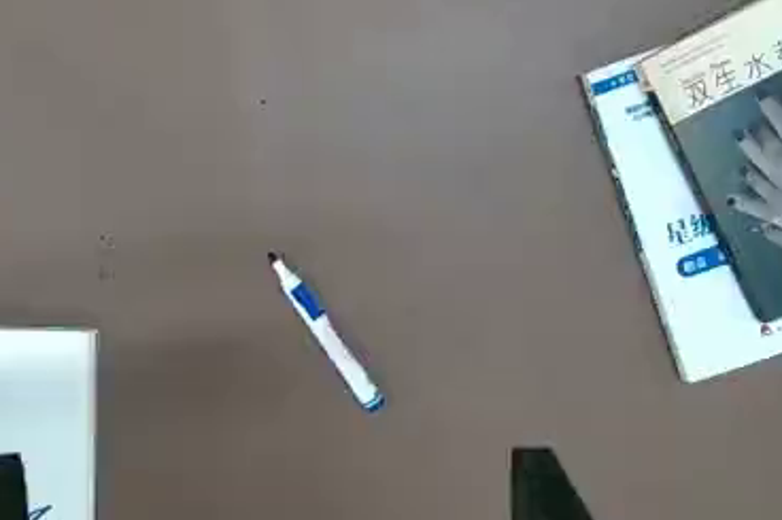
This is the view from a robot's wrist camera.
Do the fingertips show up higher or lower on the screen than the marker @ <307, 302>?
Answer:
The fingertips are lower in the 2D image.
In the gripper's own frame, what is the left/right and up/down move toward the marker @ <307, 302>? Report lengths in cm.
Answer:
The alignment correction needed for the marker @ <307, 302> in the gripper's own frame is 0.4 cm to the left and 9.4 cm down.
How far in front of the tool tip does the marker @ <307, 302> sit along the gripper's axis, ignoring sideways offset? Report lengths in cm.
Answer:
The forward offset of the marker @ <307, 302> from the gripper's fingertips along the gripper's axis is 43.3 cm.
